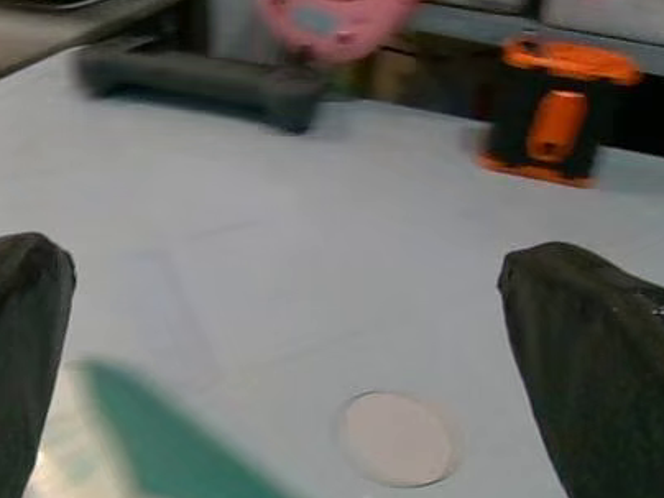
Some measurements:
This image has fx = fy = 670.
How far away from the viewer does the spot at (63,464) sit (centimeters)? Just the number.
15.2

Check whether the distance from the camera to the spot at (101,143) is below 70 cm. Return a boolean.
true

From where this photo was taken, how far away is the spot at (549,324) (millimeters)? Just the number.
92

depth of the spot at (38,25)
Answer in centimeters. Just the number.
64.6

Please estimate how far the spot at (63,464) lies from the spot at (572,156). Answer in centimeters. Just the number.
42.4

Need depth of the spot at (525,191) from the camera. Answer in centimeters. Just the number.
48.3

